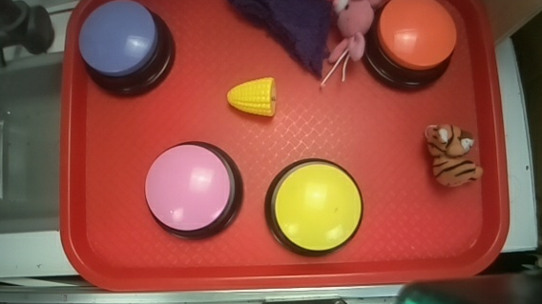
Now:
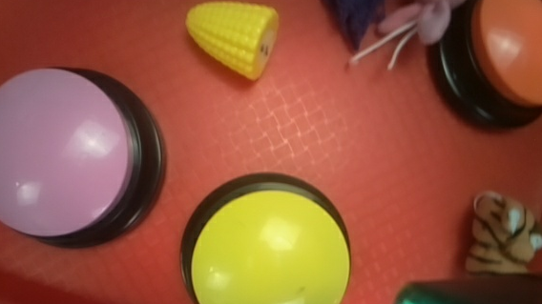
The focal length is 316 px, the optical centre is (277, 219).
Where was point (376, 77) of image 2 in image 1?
[338, 88]
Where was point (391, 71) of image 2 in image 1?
[345, 81]
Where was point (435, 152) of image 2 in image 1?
[389, 115]
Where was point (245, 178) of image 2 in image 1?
[287, 168]
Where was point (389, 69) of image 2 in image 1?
[343, 80]
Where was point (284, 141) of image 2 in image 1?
[300, 142]
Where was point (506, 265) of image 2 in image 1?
[450, 162]
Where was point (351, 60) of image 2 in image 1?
[321, 84]
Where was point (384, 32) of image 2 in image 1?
[333, 62]
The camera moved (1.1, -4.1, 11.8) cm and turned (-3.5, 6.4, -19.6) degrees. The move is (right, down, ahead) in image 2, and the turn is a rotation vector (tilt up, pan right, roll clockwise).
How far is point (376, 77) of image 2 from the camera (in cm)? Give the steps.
In image 1: (338, 88)
Lens distortion: small
With the camera's turn undone = (338, 88) rotated by (3.5, -6.4, 19.6) degrees = (347, 91)
Disparity in x = 347 − 376 = -29 px
Pixels from centre = 347 − 277 = 70 px
Depth = (focal length × move right − pixels from centre × move ahead) ÷ disparity = (316 × 1.1 − 70 × 11.8) ÷ (-29) = (347.6 − 826) ÷ (-29) = -478.4 ÷ (-29) = 16.5 cm
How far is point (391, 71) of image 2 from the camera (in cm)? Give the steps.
In image 1: (345, 81)
Lens distortion: small
With the camera's turn undone = (345, 81) rotated by (3.5, -6.4, 19.6) degrees = (356, 87)
Disparity in x = 356 − 391 = -35 px
Pixels from centre = 356 − 277 = 79 px
Depth = (focal length × move right − pixels from centre × move ahead) ÷ disparity = (316 × 1.1 − 79 × 11.8) ÷ (-35) = (347.6 − 932.2) ÷ (-35) = -584.6 ÷ (-35) = 16.7 cm
